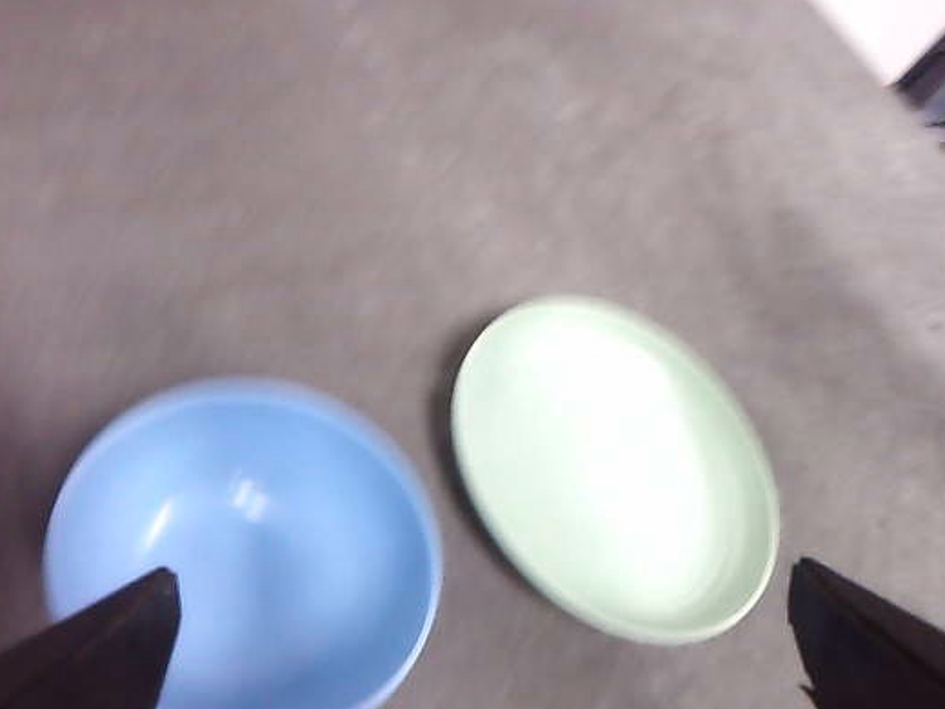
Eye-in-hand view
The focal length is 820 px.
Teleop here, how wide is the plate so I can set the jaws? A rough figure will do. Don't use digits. twenty centimetres
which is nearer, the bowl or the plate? the bowl
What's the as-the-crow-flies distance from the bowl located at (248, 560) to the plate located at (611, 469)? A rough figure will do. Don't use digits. twenty-one centimetres
